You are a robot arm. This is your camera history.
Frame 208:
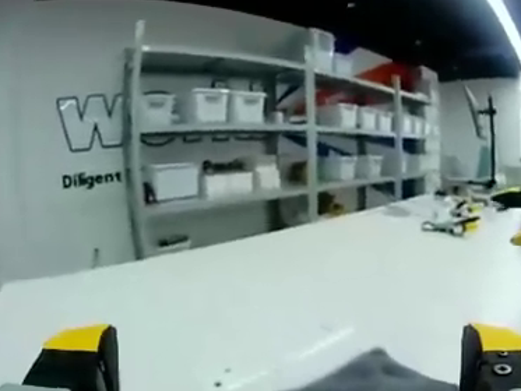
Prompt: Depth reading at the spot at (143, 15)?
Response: It's 2.21 m away.

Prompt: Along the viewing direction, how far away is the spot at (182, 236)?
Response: Roughly 2.66 m from the viewpoint.

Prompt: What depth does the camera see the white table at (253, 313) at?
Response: I'd estimate 0.56 m.

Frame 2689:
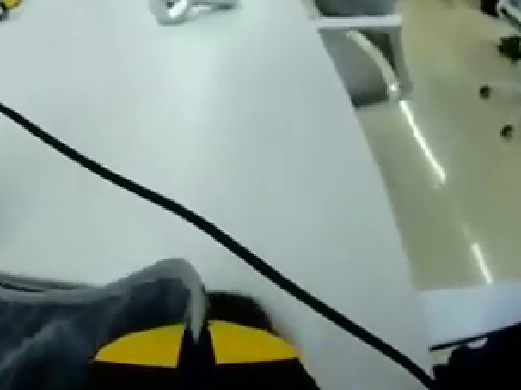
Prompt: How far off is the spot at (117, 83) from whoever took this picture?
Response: The spot at (117, 83) sits about 0.35 m away.

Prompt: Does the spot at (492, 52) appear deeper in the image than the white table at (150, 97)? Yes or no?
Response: Yes

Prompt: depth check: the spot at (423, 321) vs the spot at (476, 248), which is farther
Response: The more distant is the spot at (476, 248).

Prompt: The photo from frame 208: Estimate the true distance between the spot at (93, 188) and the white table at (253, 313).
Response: Around 2.14 m.

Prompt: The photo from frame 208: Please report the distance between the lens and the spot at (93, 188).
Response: That's 2.17 m.

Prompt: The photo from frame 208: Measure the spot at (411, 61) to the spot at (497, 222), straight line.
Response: Around 4.43 m, point to point.

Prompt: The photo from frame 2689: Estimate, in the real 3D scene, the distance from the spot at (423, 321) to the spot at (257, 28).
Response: Roughly 0.39 m in a straight line.

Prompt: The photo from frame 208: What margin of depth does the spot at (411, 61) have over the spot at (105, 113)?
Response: Roughly 2.15 m.

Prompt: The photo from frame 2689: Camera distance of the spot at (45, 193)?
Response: It's roughly 0.25 m from the lens.

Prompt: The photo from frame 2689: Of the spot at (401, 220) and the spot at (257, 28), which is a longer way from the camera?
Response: The spot at (401, 220) is more distant.

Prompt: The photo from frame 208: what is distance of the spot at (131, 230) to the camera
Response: About 2.39 m from the camera.

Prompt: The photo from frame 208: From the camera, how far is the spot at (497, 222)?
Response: I'd say 1.01 m.

